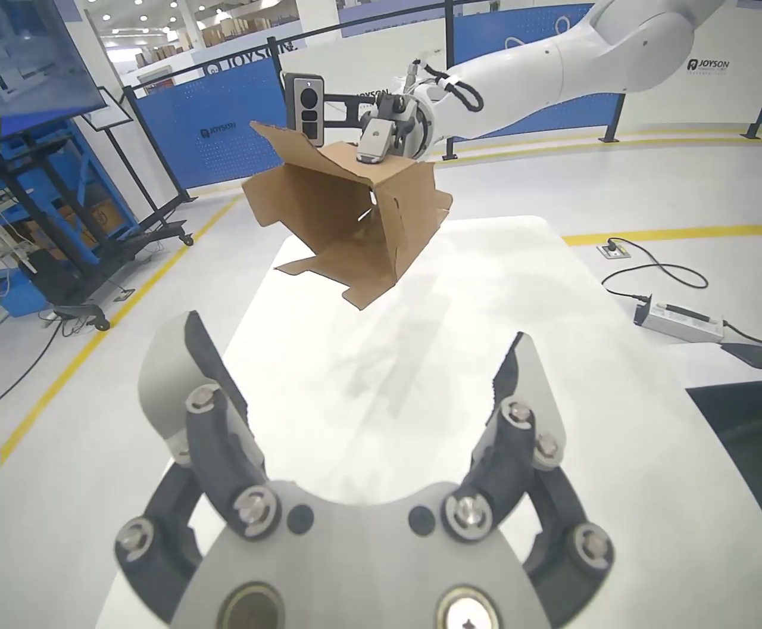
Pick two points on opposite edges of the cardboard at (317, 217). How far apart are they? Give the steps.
Physical size ~ 15.6 cm
Edges: (248, 201), (427, 243)
Size in pixels = sqrt((427 - 248)**2 + (243 - 201)**2) = 184 px
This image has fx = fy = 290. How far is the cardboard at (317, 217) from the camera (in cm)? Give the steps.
Depth = focal length * physical size / size in pixels = 290 * 15.6 / 184 = 24.6 cm
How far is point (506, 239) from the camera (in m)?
0.569
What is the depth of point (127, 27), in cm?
269.4
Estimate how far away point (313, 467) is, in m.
0.296
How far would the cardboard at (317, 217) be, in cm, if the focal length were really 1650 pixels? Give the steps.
Depth = focal length * physical size / size in pixels = 1650 * 15.6 / 184 = 139.9 cm
